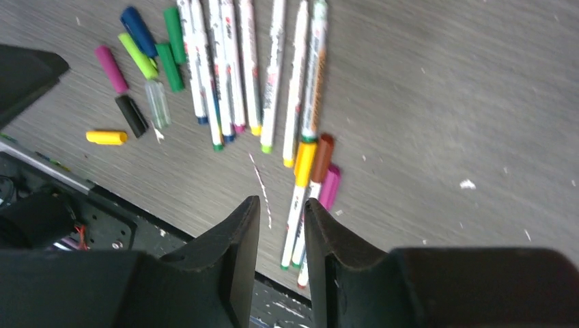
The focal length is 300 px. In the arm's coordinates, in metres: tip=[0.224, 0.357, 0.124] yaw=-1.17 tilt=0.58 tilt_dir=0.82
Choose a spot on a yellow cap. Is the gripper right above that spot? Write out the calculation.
Yellow cap: at (306, 150)
Where the gripper would land: (314, 147)
Offset right in the image ~ -0.007 m
Offset up in the image ~ -0.003 m
Image right, in the arm's axes = (cos(yaw), sin(yaw)) = (cos(-1.17), sin(-1.17)) = (0.390, -0.921)
Image up, in the arm's axes = (-sin(yaw), cos(yaw)) = (0.921, 0.390)
Move = offset right * image right + offset up * image up = -0.007 * (0.390, -0.921) + (-0.003) * (0.921, 0.390) = (-0.005, 0.005) m
Goal = tip + move = (0.224, 0.357) + (-0.005, 0.005) = (0.219, 0.362) m
Distance to move = sqrt((-0.005)**2 + 0.005**2) = 0.007 m
Lined up (within 0.02 m)? 0.007 < 0.02, so yes
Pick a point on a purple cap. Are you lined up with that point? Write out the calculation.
Purple cap: at (103, 52)
Where the gripper would land: (314, 147)
Offset right in the image ~ -0.192 m
Offset up in the image ~ 0.076 m
Image right, in the arm's axes = (cos(yaw), sin(yaw)) = (cos(-1.17), sin(-1.17)) = (0.390, -0.921)
Image up, in the arm's axes = (-sin(yaw), cos(yaw)) = (0.921, 0.390)
Move = offset right * image right + offset up * image up = -0.192 * (0.390, -0.921) + 0.076 * (0.921, 0.390) = (-0.005, 0.206) m
Goal = tip + move = (0.224, 0.357) + (-0.005, 0.206) = (0.219, 0.563) m
Distance to move = sqrt((-0.005)**2 + 0.206**2) = 0.206 m
Lined up (within 0.02 m)? 0.206 >= 0.02, so no
